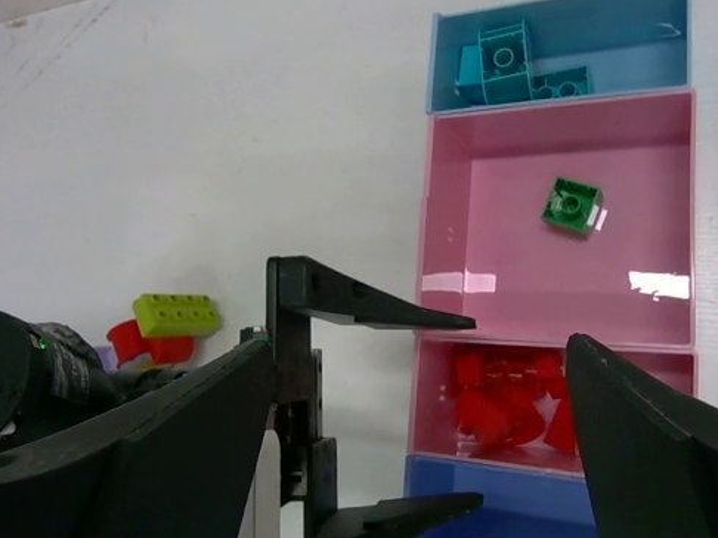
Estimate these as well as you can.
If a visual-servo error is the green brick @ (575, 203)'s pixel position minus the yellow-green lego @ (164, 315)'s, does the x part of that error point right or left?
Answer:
right
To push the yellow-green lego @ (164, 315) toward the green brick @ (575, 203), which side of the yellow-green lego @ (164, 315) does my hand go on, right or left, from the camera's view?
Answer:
left
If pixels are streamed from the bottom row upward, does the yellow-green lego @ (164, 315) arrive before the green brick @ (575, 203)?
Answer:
yes
